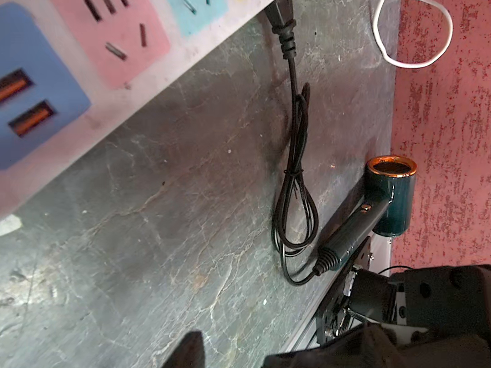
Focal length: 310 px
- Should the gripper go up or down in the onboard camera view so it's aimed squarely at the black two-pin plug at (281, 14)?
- Up
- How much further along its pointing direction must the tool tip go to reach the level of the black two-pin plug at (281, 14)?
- 171 millimetres
